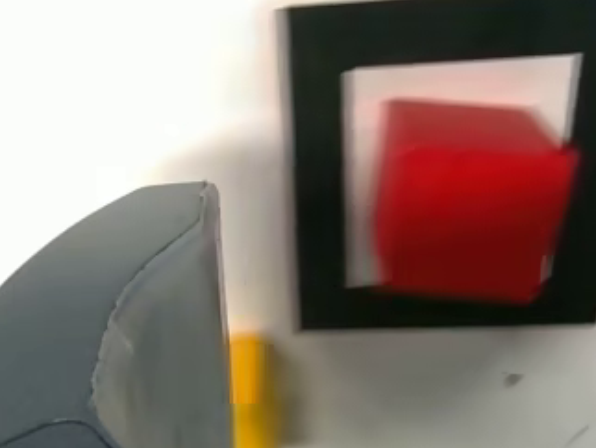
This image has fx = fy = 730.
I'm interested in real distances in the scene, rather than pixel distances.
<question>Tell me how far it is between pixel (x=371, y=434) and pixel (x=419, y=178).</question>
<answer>They're about 12.2 cm apart.</answer>
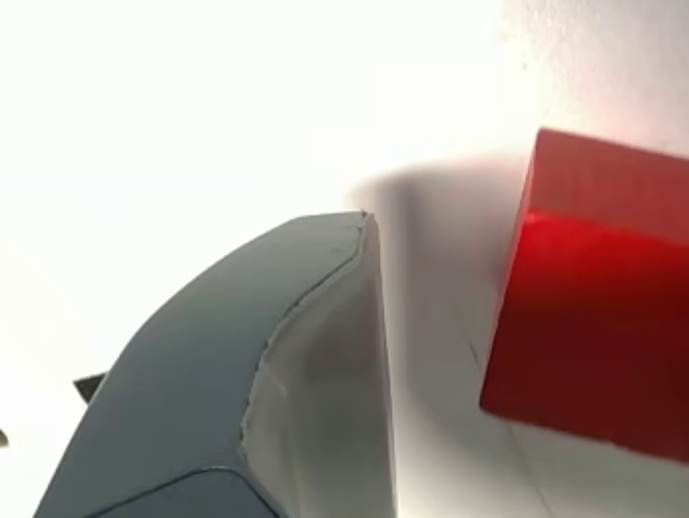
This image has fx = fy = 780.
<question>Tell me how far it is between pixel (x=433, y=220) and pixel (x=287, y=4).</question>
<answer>They're about 5.2 cm apart.</answer>
